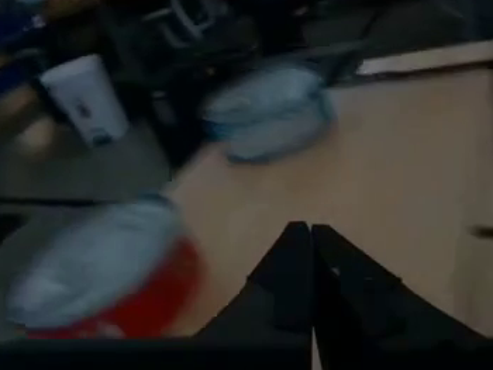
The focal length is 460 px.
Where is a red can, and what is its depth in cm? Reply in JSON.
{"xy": [109, 283], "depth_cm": 19.1}
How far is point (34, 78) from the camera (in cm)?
315.2
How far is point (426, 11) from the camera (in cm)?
302.7
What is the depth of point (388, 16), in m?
3.230
